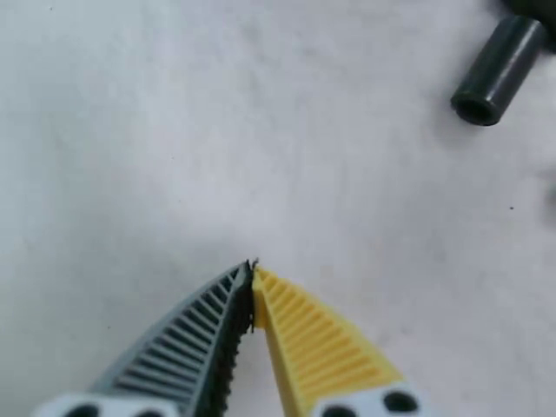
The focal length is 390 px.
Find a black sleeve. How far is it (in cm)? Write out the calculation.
Position in the image: (497, 71)
Endpoints: (478, 56), (521, 83)
Size in the image = √((521 - 478)² + (83 - 56)²) = 51 px
True size ≈ 1.7 cm
Depth = focal length · true size / size in the image = 390 · 1.7 / 51 = 13.0 cm
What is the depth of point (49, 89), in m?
0.163
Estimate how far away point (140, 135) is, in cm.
15.6
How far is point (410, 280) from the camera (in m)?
0.136
